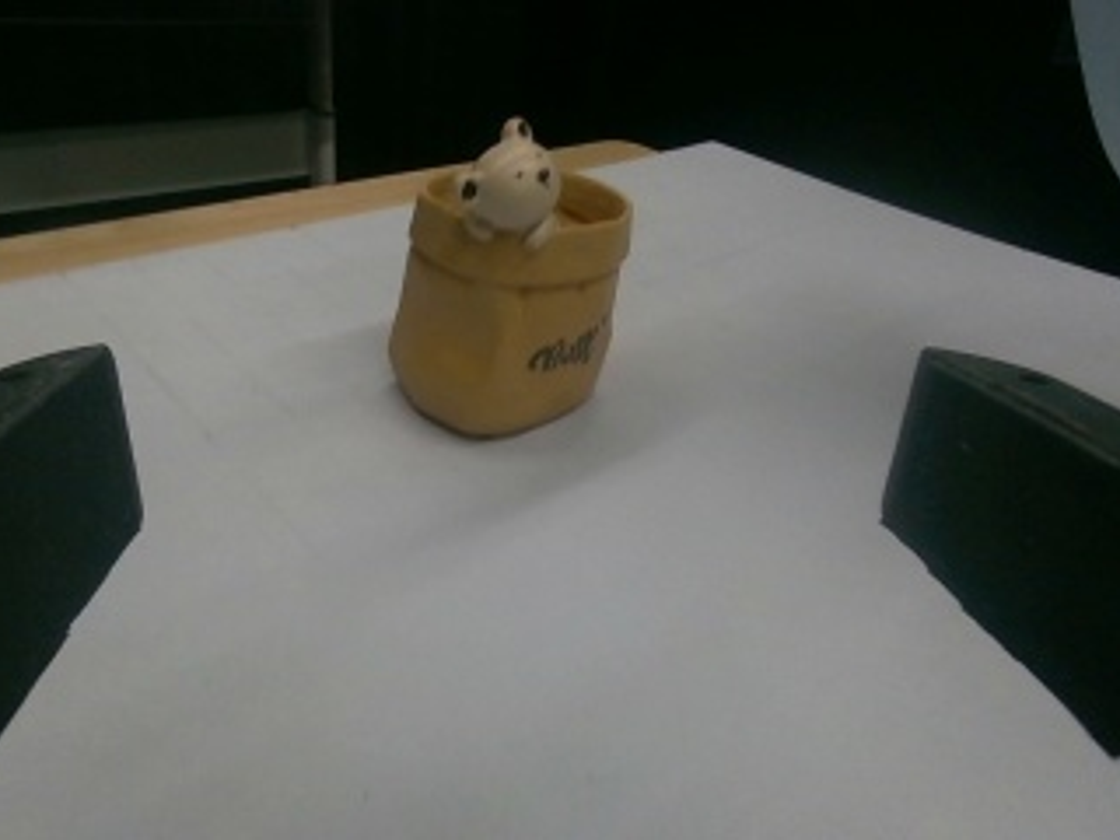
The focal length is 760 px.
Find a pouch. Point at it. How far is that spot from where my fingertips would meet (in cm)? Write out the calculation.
Where the fingertips would meet: pixel (507, 387), depth ≈ 10.8 cm
Pouch: pixel (512, 306), depth ≈ 24.5 cm
Ahead = object depth - fingertip depth = 24.5 - 10.8 = 13.7 cm
Right of the fingertips ≈ 0.8 cm
Down from the fingertips ≈ -3.2 cm
Distance = √(ahead² + right² + down²) = √(13.7² + 0.8² + (-3.2)²) = 14.1 cm
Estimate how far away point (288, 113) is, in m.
1.741
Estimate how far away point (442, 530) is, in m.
0.235
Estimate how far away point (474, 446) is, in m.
0.271
